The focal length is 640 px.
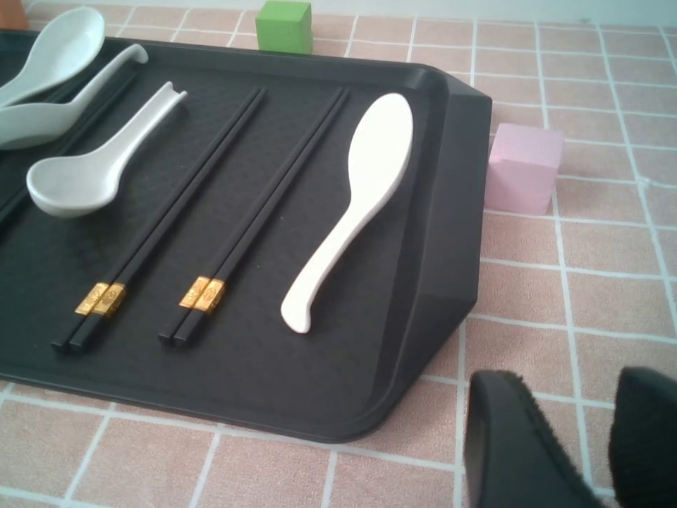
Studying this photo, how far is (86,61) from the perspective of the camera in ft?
1.661

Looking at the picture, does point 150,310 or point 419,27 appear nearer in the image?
point 150,310

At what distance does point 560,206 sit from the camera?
1.365 ft

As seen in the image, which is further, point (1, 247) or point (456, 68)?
point (456, 68)

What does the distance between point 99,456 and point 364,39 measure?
44.2 cm

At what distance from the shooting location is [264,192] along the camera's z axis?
1.335 feet

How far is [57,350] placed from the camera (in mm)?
316

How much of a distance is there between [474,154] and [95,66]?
0.324 meters

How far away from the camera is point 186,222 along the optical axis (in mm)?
389

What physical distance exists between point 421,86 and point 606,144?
0.450 feet

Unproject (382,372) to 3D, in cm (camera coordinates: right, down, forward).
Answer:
(2.1, 5.6, 30.2)

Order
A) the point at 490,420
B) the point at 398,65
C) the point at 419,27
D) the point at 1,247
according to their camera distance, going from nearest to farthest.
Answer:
1. the point at 490,420
2. the point at 1,247
3. the point at 398,65
4. the point at 419,27

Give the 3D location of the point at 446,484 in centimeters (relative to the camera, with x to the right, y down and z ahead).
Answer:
(4.6, 9.8, 27.6)

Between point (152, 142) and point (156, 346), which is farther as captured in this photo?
point (152, 142)

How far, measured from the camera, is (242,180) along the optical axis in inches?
16.51

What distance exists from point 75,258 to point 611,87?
0.423m

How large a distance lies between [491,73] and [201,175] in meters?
0.269

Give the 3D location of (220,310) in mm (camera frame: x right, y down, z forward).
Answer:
(-63, 30, 337)

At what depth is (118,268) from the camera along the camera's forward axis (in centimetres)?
35.5

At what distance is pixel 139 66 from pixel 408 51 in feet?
0.766

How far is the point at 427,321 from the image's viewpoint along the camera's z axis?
0.292 m

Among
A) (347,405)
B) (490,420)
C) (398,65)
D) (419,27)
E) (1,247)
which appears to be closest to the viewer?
(490,420)

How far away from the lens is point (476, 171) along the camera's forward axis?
36.6cm
